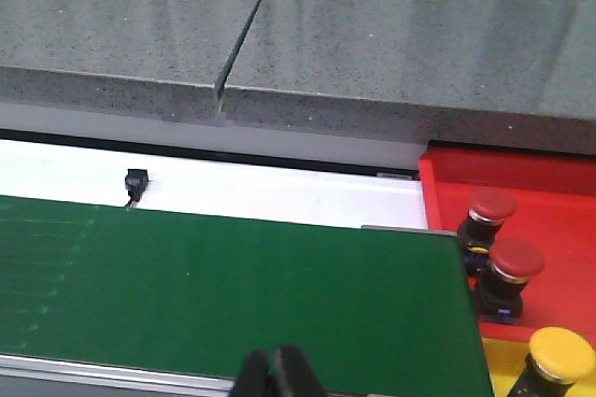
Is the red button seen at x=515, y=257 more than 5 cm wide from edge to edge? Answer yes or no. No
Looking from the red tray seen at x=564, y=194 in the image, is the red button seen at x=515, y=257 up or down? Down
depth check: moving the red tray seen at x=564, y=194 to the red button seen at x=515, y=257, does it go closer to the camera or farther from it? Closer
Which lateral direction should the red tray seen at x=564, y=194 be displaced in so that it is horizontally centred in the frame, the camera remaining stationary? Left
